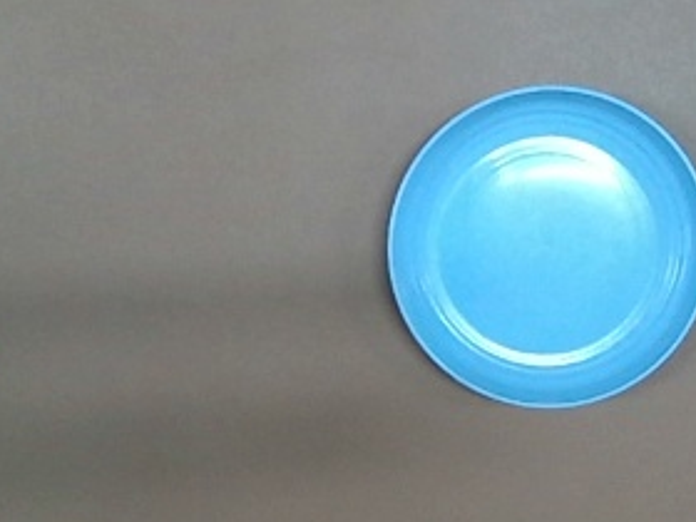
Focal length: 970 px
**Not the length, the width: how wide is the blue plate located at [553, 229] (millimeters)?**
198 mm

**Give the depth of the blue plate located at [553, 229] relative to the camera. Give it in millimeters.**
606 mm

